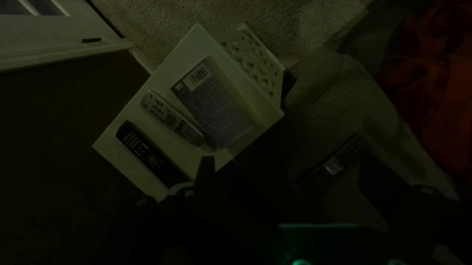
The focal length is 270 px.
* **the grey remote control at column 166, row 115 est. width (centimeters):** 4.4
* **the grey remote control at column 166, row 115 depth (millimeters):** 590
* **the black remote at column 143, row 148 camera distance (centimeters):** 62.5
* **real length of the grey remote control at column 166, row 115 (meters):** 0.163
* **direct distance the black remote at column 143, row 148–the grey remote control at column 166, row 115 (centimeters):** 10.4
